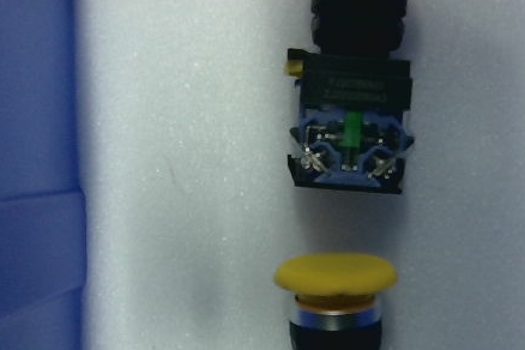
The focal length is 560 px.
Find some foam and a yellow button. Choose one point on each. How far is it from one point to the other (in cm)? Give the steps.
Foam: pixel (193, 8), depth ~ 18.9 cm
Yellow button: pixel (319, 273), depth ~ 17.2 cm
Gap across the image ~ 9.7 cm
Depth gap = 18.9 - 17.2 = 1.7 cm
Distance = sqrt(gap across the image**2 + depth gap**2) = sqrt(9.7**2 + 1.7**2) = 9.8 cm
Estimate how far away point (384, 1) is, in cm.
16.0
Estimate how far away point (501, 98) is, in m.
0.190
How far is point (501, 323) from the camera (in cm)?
19.5
